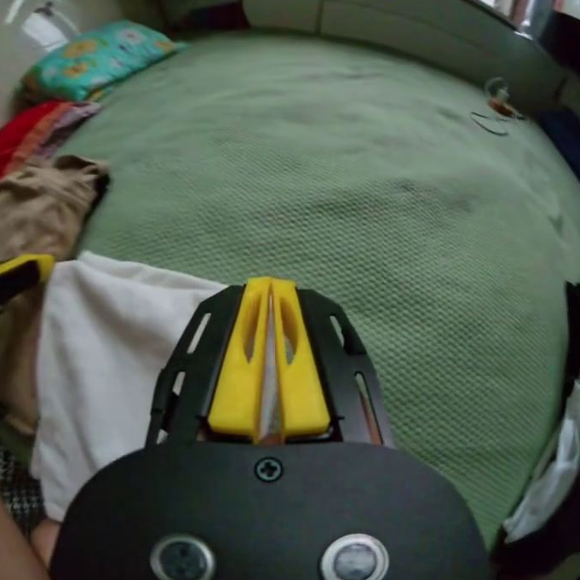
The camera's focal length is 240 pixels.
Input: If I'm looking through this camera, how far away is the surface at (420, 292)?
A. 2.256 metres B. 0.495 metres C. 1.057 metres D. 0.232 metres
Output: D
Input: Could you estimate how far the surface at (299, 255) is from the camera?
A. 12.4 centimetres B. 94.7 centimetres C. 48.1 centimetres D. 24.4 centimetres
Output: D
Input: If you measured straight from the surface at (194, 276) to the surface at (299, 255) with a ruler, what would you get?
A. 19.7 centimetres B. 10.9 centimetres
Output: B
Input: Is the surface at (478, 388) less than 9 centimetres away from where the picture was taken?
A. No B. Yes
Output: A
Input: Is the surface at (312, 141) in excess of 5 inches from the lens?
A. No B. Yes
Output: B
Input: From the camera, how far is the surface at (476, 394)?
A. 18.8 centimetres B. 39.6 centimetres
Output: A
